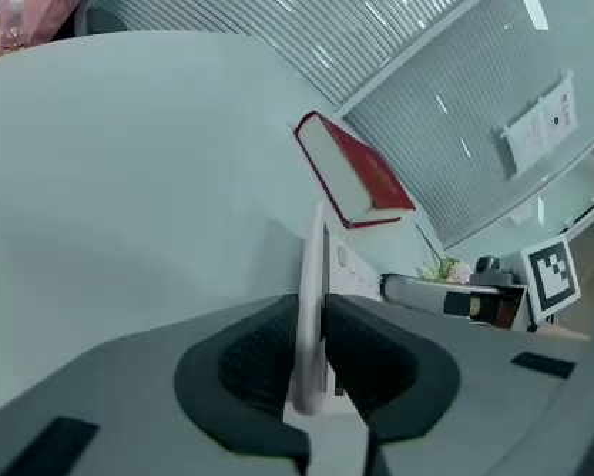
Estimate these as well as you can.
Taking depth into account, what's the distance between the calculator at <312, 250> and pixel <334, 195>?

I'd say 166 millimetres.

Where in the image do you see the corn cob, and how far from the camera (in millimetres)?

There isn't a corn cob in this view.

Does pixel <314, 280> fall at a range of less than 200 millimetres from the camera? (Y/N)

Y.

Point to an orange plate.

This photo doesn't show any orange plate.

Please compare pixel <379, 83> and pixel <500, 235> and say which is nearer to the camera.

Pixel <379, 83> is closest.

